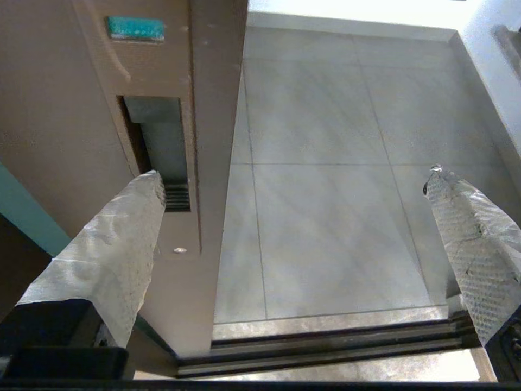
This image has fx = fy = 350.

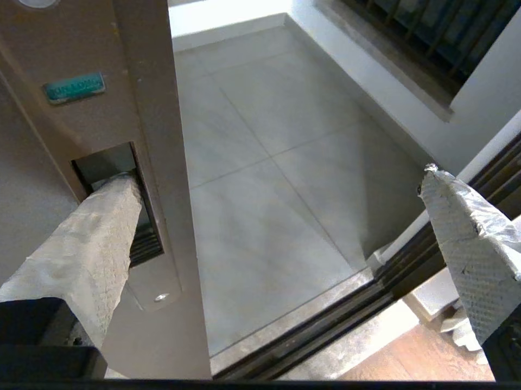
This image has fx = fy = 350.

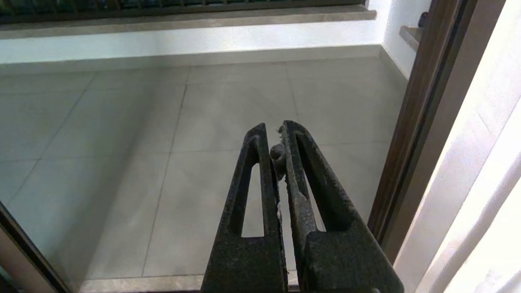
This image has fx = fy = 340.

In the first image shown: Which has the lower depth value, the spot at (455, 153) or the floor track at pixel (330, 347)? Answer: The floor track at pixel (330, 347)
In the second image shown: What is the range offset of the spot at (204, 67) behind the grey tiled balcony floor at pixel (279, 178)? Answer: 0.30 m
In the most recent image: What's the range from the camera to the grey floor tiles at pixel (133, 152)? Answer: 1.52 m
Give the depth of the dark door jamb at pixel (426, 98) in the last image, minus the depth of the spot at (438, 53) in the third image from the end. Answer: -1.50 m
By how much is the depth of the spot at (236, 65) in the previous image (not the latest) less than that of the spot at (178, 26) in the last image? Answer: 0.29 m
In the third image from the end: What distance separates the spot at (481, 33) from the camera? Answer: 1.93 m
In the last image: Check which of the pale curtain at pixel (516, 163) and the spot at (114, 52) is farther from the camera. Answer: The spot at (114, 52)
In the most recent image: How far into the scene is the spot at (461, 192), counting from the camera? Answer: 0.38 m
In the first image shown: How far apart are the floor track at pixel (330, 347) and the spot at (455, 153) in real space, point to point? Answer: 1.10 m
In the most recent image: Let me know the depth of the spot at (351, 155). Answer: 1.48 m
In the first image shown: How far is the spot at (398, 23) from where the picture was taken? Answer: 2.05 m
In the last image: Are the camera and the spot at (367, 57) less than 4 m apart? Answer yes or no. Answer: Yes
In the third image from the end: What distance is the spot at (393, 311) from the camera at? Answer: 1.29 m
